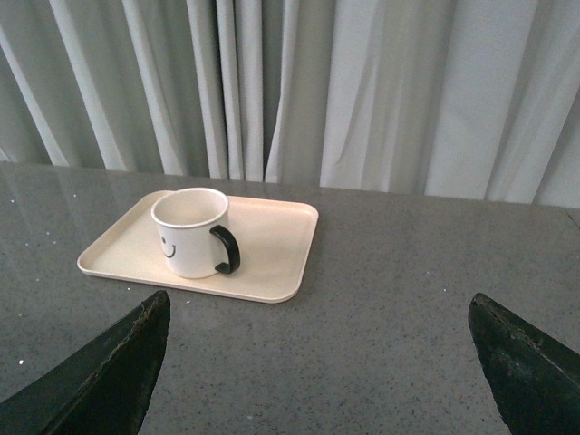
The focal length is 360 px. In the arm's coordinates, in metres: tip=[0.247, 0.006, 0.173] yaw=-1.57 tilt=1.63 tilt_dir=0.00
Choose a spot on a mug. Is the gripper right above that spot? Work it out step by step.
Mug: pixel (200, 248)
Spot straight below the gripper: below the image
Gap right in the image ≈ -0.118 m
Gap up in the image ≈ 0.291 m
Image right, in the arm's axes = (cos(yaw), sin(yaw)) = (cos(-1.57), sin(-1.57)) = (0.001, -1.000)
Image up, in the arm's axes = (-sin(yaw), cos(yaw)) = (1.000, 0.001)
Move = gap right * image right + gap up * image up = -0.118 * (0.001, -1.000) + 0.291 * (1.000, 0.001) = (0.291, 0.118) m
Target = tip + move = (0.247, 0.006) + (0.291, 0.118) = (0.538, 0.124) m
Length of the move = sqrt(0.291^2 + 0.118^2) = 0.314 m
Lined up (within 0.02 m)? 0.314 >= 0.02, so no
